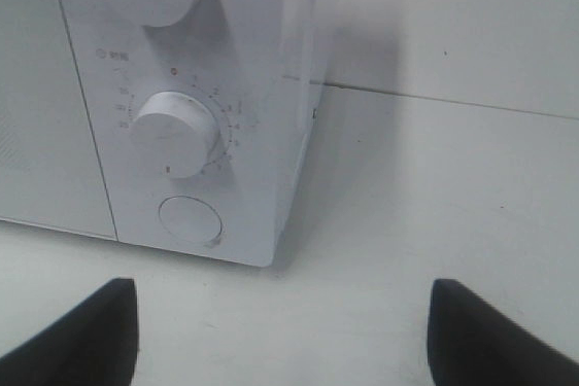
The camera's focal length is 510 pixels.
Not the length, the width: how wide is the round button at 191,222? Tell me briefly. About 1.4 inches, judging by the image.
